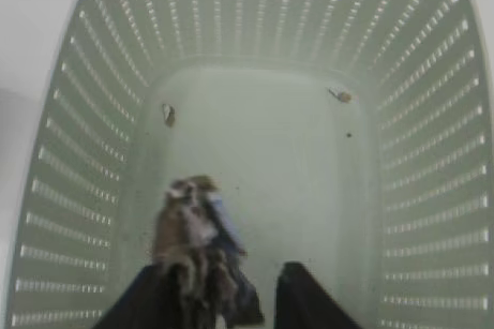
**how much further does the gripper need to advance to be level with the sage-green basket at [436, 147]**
0.099 m.

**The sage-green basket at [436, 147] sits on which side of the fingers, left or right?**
Right.

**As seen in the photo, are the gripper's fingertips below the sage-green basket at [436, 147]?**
Yes.

